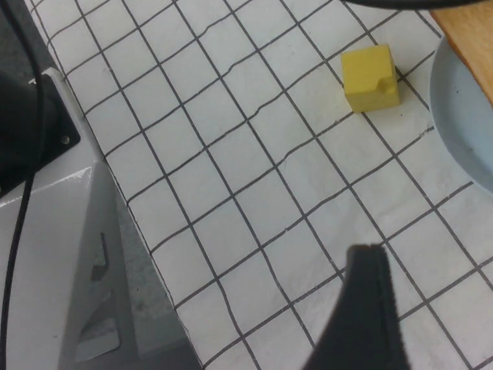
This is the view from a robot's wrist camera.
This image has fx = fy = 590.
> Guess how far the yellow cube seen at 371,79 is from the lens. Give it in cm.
Looks like 41.5 centimeters.
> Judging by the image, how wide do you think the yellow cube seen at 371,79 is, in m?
Somewhere near 0.037 meters.
